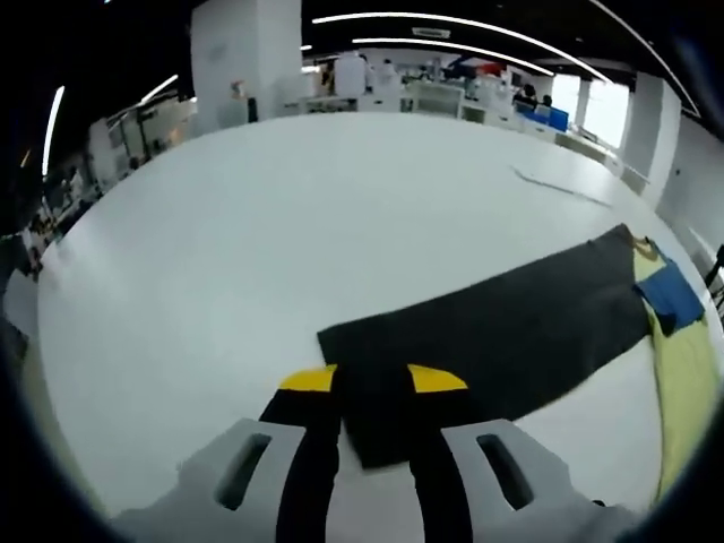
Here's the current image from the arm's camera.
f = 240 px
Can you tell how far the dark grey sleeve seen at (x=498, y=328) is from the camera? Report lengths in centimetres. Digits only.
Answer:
14.0
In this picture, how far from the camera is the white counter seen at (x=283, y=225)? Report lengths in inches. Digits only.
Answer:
9.0
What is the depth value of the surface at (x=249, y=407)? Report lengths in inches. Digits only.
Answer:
4.2
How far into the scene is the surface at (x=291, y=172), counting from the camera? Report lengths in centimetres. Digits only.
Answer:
33.7
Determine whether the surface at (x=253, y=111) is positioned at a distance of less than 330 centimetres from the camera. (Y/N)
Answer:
Y
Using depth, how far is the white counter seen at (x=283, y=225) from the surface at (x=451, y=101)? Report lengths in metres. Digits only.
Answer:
2.098
